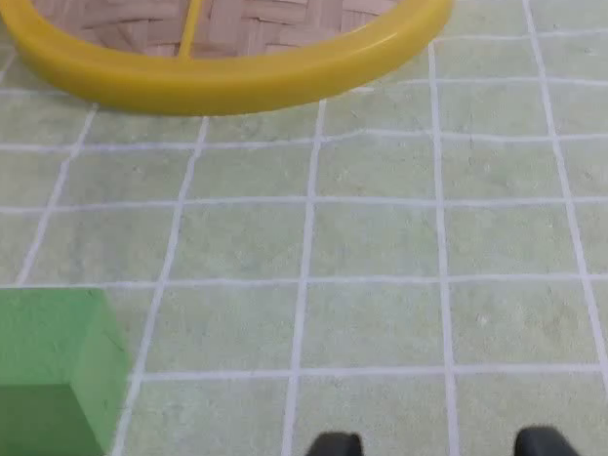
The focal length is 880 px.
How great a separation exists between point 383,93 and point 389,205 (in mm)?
77

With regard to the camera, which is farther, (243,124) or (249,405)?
(243,124)

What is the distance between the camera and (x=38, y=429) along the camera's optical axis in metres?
0.252

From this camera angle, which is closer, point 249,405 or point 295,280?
point 249,405

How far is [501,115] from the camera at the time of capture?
0.373 meters

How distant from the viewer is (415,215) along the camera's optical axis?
32.8cm

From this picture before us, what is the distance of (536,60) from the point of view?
0.404 meters

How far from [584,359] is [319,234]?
10.6 cm

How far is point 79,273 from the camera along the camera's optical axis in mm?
319

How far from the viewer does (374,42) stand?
1.295 ft

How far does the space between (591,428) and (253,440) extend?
0.099 m

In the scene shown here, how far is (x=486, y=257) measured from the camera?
30.8 cm

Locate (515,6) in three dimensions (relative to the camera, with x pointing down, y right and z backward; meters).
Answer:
(-0.112, 0.106, -0.442)

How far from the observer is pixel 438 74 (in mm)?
399

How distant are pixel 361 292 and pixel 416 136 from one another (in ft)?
0.305

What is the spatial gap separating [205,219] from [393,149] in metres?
0.082

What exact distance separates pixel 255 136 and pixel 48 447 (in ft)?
0.532

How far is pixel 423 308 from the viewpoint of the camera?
0.292 metres

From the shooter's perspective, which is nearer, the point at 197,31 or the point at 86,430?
the point at 86,430

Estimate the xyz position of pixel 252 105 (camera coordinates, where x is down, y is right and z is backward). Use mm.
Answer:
(-52, -22, -385)

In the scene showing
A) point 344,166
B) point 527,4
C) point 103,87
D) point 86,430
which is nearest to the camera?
point 86,430

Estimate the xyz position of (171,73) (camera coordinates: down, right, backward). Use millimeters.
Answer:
(-65, -55, -384)

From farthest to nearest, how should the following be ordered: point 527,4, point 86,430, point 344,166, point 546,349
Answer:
point 527,4 > point 344,166 > point 546,349 > point 86,430
